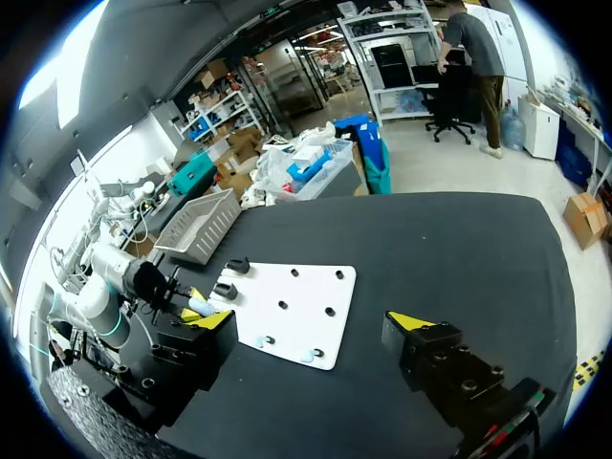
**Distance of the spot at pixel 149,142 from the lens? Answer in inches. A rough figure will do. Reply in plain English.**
In this image, the depth of the spot at pixel 149,142 is roughly 126 in.

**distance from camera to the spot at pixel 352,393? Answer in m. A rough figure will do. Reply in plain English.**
The camera sees the spot at pixel 352,393 at a depth of 0.19 m.

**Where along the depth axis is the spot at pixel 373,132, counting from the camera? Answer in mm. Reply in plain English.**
From the viewpoint of this photo, the spot at pixel 373,132 is 1082 mm away.

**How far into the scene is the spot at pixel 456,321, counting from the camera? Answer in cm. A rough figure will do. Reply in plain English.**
In camera coordinates, the spot at pixel 456,321 has a depth of 19 cm.

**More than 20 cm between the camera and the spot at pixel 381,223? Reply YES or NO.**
YES

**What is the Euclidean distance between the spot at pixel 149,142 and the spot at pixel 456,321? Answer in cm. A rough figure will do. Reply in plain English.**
The actual distance between the spot at pixel 149,142 and the spot at pixel 456,321 is close to 553 cm.

